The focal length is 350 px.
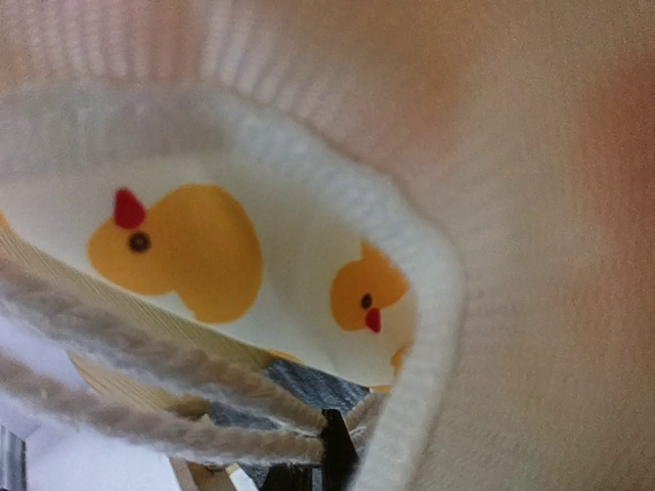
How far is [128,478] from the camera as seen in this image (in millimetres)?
246

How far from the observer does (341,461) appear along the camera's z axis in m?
0.067
